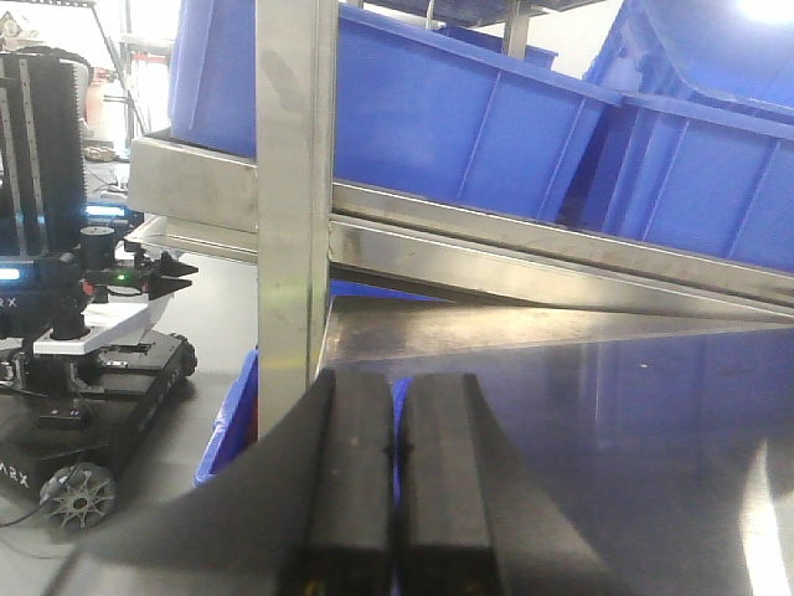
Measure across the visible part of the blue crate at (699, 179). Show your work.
Real size ≈ 14.3 cm
Opposite edges: (685, 248), (715, 109)
Size in pixels = √((715 − 685)² + (248 − 109)²) = 142 px
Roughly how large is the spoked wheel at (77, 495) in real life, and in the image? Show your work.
Real size ≈ 13.5 cm
Opposite edges: (70, 467), (86, 527)
Size in pixels = √((86 − 70)² + (527 − 467)²) = 62 px
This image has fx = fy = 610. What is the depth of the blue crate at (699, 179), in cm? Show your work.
Distance = focal length × real size / size in pixels = 610 × 14.3 / 142 = 61.4 cm
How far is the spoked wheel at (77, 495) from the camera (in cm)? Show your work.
Distance = focal length × real size / size in pixels = 610 × 13.5 / 62 = 132.8 cm
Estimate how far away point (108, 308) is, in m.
1.678
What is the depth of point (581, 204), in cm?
71.8
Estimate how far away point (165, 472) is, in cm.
148.1
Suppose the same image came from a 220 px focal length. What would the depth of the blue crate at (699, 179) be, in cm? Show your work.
Distance = focal length × real size / size in pixels = 220 × 14.3 / 142 = 22.2 cm
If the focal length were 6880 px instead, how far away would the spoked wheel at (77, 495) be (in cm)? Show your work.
Distance = focal length × real size / size in pixels = 6880 × 13.5 / 62 = 1498.1 cm
